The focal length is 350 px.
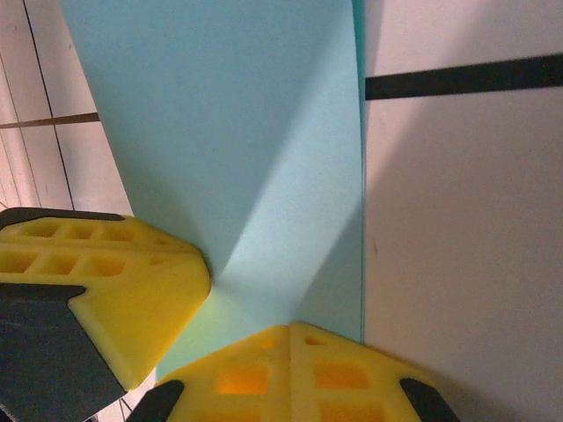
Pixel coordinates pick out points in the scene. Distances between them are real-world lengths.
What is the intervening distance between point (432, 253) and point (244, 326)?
0.068 m

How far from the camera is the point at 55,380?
91 millimetres

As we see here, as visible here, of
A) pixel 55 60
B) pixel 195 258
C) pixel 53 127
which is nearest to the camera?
pixel 195 258

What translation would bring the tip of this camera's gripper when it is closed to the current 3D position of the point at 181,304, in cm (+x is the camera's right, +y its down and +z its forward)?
(-3.3, -0.7, 1.3)

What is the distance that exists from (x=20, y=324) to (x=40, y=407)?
2.8 centimetres

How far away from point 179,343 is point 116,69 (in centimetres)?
10.9

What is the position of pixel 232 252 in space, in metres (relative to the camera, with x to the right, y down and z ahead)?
(-0.014, 0.011, 0.103)

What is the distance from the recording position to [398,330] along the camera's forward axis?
70mm

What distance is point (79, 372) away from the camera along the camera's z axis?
0.301 feet

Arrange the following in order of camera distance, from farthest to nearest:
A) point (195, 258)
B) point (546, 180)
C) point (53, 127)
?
point (53, 127) → point (195, 258) → point (546, 180)

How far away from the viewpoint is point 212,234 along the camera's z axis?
10.6 cm

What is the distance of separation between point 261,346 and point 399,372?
3.0 centimetres

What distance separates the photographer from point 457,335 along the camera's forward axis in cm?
6.1

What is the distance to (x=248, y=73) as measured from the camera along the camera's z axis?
7.7 cm

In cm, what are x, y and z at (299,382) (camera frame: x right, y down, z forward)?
(0.3, 3.0, 6.2)

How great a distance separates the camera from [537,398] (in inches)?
2.14

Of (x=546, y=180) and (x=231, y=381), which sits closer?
(x=546, y=180)

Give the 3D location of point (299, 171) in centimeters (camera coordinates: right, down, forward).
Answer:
(0.4, -0.9, 7.6)

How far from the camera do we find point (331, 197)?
7.2 cm

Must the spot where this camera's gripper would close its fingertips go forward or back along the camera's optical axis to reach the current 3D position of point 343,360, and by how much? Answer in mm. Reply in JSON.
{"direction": "back", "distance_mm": 23}

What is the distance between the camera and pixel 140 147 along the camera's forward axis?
0.373ft

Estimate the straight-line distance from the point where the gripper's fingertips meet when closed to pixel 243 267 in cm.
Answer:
2.5

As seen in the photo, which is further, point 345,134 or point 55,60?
point 55,60

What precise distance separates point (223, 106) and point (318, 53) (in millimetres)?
29

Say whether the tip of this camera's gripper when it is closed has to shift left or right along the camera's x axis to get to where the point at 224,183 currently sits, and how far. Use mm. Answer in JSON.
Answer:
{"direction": "left", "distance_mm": 17}

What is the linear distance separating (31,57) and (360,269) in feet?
0.771

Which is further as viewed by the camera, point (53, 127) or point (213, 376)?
point (53, 127)
